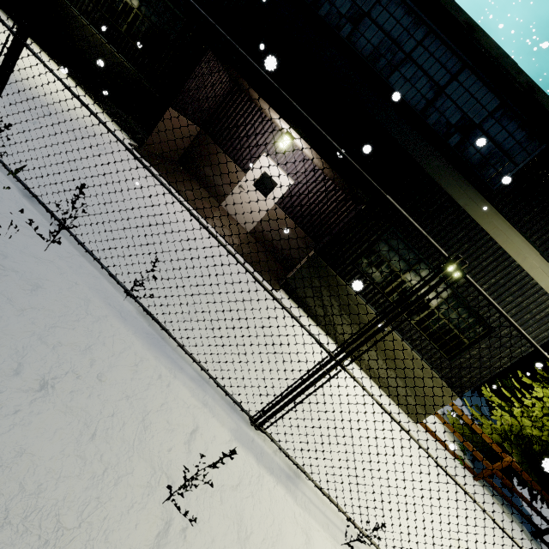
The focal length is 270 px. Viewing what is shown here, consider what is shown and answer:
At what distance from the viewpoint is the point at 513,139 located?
6.71 meters

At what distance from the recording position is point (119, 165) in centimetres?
642

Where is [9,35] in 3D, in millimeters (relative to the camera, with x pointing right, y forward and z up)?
(-3136, 3242, 2822)

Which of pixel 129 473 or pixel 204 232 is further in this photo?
pixel 204 232

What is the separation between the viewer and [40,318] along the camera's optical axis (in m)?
2.58

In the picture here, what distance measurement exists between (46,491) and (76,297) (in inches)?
72.3

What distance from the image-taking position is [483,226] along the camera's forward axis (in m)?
7.08

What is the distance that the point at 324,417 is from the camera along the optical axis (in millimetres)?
4957

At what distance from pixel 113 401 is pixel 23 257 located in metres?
1.83

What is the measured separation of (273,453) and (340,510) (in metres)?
1.16

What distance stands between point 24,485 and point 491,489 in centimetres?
1319

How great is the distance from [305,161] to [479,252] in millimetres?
5902

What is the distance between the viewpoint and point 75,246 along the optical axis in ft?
11.7

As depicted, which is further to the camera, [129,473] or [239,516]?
[239,516]

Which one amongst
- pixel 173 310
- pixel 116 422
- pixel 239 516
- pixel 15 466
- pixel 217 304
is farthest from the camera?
pixel 217 304

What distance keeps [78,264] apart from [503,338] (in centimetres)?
980

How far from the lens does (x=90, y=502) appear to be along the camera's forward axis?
6.32 feet

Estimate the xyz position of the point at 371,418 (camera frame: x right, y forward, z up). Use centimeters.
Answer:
(229, 646, -338)

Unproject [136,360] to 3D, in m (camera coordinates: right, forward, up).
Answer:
(-1.51, 3.01, -0.95)

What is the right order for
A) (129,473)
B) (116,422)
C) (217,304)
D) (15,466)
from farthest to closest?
(217,304)
(116,422)
(129,473)
(15,466)

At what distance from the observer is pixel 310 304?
8.38 metres

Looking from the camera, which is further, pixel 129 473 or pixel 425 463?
pixel 425 463

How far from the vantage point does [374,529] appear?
305 cm
